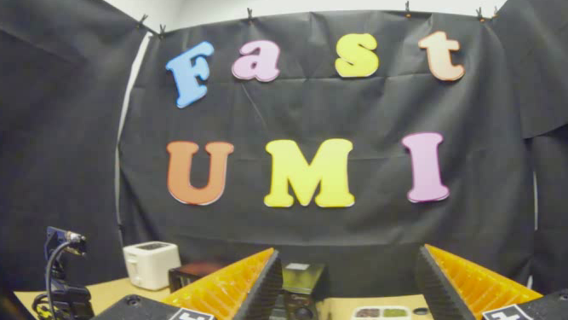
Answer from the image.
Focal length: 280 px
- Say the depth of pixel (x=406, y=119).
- Its depth is about 100.9 cm.
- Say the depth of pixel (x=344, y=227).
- Its depth is about 98.1 cm.
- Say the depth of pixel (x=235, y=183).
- Its depth is about 111.8 cm.
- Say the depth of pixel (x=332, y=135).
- Its depth is about 109.7 cm.
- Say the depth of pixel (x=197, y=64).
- Its depth is about 130.8 cm.
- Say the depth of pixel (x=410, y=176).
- Its depth is about 94.8 cm.
